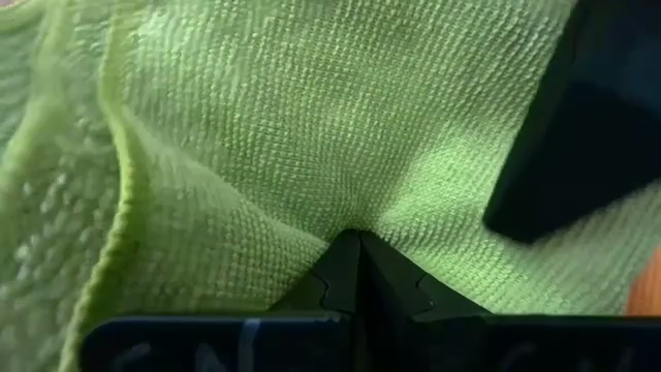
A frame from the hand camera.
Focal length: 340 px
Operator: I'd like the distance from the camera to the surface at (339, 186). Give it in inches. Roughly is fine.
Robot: 5
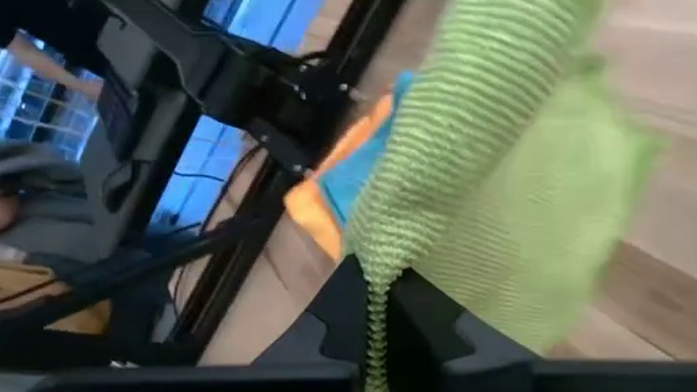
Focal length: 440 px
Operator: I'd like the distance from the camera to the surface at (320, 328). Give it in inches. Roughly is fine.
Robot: 3
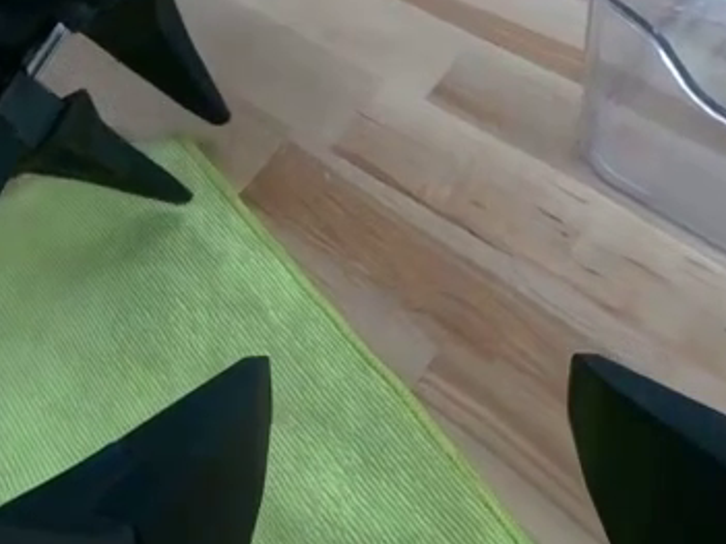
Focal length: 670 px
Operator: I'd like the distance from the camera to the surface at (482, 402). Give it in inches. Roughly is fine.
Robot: 10
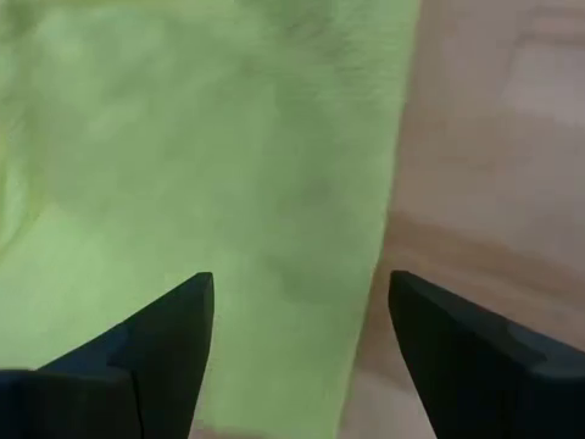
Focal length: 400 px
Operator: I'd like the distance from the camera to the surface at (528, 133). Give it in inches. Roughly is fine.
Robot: 4
